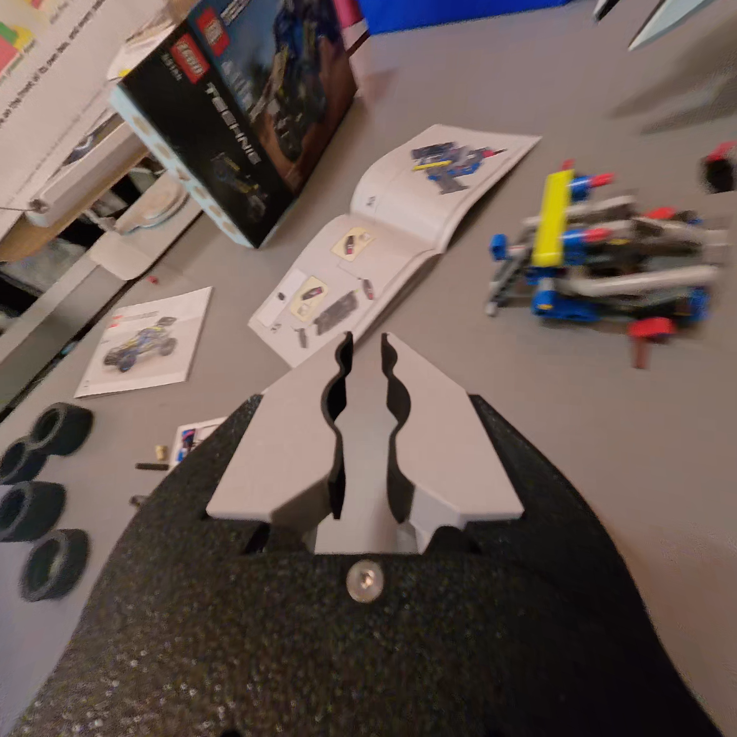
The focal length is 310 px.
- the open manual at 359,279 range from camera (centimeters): 23.1
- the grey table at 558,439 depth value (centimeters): 15.6
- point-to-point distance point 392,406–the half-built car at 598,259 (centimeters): 12.4
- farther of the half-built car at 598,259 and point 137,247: point 137,247
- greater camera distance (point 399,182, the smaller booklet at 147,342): smaller booklet at 147,342
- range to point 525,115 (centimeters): 26.5
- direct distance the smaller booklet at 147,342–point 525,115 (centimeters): 40.1
